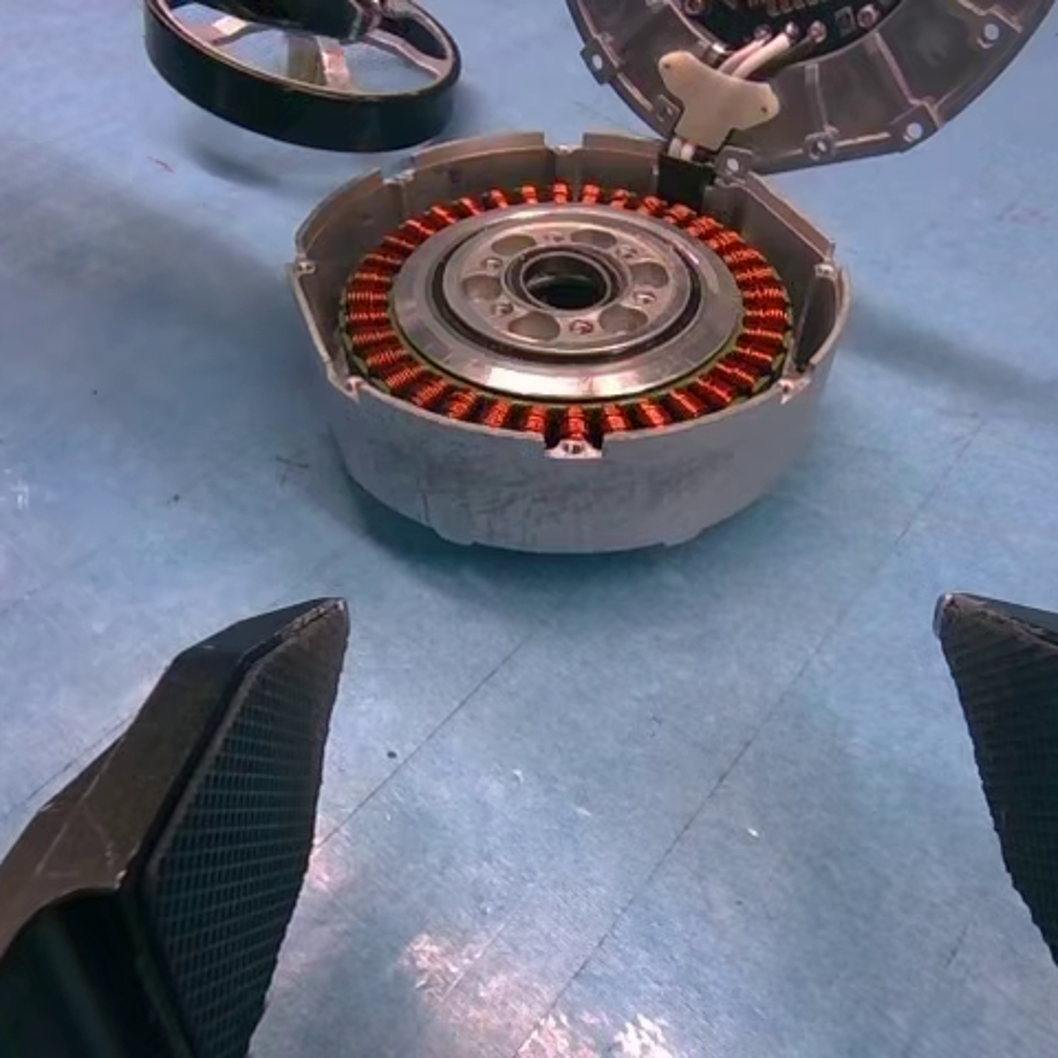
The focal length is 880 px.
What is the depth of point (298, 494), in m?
0.16
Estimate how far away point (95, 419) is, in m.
0.17
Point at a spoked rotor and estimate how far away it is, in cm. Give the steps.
Position in the image: (303, 115)
Endpoints: (159, 77), (459, 77)
Size in the image = 459 - 159 = 300 px
True size ~ 7.9 cm
Depth = focal length * true size / size in the image = 880 * 7.9 / 300 = 23.2 cm
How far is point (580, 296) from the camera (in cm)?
16.2
